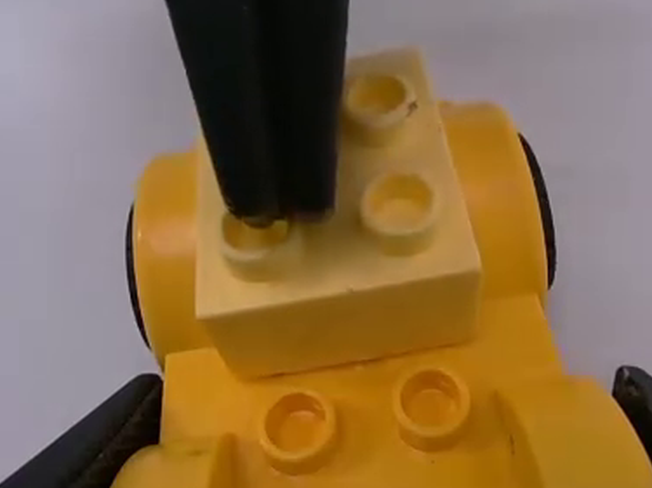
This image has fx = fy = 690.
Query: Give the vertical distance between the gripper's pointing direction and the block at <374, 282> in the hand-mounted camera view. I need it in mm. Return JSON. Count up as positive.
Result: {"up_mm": 28}
